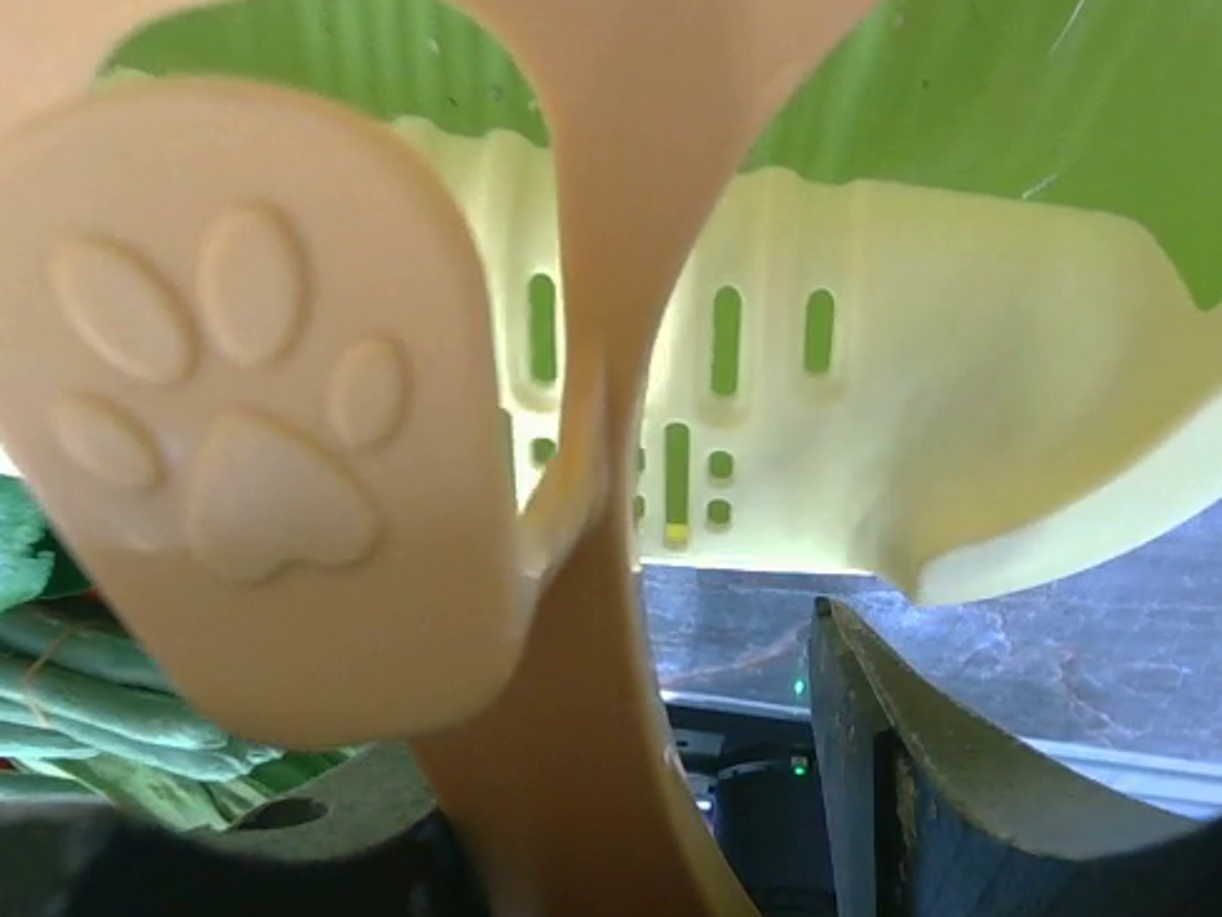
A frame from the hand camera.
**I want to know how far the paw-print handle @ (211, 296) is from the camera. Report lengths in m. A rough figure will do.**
Depth: 0.05 meters.

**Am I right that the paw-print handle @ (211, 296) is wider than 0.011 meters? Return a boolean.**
True

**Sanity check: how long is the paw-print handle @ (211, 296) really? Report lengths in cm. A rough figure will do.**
Roughly 4 centimeters at its longest.

